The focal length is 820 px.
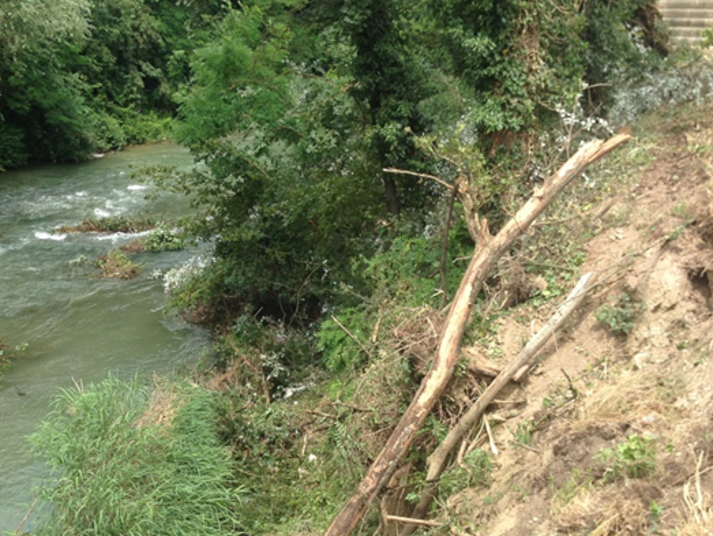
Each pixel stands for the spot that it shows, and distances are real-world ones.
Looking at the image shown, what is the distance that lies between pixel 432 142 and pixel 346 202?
254cm

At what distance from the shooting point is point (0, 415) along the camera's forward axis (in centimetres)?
984

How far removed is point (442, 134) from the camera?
11222mm

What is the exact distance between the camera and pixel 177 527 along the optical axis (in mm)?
7176

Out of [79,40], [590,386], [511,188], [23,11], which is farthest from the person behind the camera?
[79,40]

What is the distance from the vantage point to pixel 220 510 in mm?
7544

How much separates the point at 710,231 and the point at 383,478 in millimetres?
3481

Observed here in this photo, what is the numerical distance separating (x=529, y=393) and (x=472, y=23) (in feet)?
17.6

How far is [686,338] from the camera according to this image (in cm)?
577

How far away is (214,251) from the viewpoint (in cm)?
1293

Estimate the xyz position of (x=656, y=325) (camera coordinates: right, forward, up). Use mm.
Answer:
(2184, 6140, -423)

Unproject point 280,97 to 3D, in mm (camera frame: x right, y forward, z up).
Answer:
(-1164, 12512, 2575)

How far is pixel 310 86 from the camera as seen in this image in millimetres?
12983

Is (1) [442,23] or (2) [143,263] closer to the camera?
(1) [442,23]

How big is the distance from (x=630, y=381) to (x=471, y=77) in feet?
17.8

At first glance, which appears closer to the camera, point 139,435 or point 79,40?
point 139,435

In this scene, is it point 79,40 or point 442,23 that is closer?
point 442,23

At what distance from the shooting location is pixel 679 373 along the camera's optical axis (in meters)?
5.34

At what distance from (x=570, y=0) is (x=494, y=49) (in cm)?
149

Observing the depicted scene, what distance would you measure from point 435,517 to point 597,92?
938 cm

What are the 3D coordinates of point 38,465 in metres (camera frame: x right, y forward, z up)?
(-3.47, 8.68, -2.16)

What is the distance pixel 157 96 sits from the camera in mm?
31860

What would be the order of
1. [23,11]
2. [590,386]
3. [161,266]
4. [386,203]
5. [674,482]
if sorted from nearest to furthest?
[674,482] < [590,386] < [386,203] < [161,266] < [23,11]
